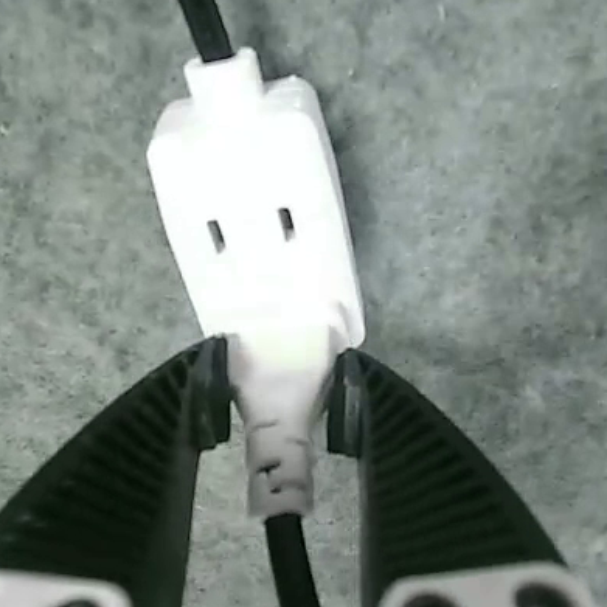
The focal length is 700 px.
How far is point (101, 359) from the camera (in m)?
0.148
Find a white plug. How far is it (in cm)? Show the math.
Location: (246, 177)
Edge pixels: (215, 63), (311, 427)
Apparent span = √((311 - 215)² + (427 - 63)²) = 376 px
Physical span ≈ 6.0 cm
Distance = focal length × physical span / apparent span = 700 × 6.0 / 376 = 11.2 cm
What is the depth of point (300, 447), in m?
0.112
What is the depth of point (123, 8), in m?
0.115
